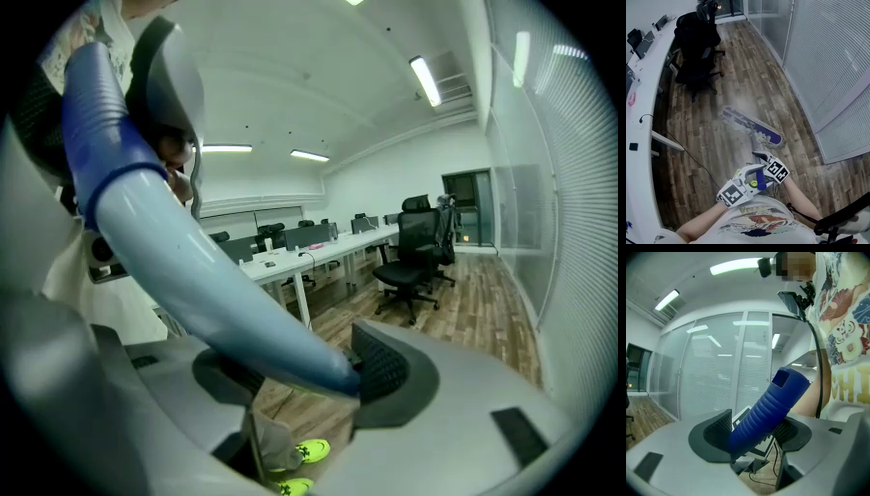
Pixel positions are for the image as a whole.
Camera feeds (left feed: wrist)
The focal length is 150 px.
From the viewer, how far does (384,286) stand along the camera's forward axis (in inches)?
74.60

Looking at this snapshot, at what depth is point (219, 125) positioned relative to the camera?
2293mm

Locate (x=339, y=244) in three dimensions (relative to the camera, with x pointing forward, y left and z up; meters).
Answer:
(1.670, -0.320, 0.047)

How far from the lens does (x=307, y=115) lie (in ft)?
8.671

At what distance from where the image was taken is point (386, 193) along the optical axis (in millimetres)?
3742

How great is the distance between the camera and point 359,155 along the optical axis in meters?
3.877

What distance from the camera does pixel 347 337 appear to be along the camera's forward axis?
4.102 ft

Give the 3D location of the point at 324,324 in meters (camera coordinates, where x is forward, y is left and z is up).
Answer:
(1.519, -0.134, -0.842)

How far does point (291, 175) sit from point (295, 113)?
7.148ft

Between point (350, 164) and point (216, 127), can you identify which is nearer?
point (216, 127)

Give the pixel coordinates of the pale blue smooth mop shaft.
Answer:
(193, 257)

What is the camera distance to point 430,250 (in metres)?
1.052

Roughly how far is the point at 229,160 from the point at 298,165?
231.1 centimetres

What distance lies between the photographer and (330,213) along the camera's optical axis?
554.4cm

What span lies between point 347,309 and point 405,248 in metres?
1.014

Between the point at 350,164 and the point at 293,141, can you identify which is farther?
the point at 350,164

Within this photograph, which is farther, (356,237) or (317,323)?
(356,237)

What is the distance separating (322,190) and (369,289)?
4.395 m
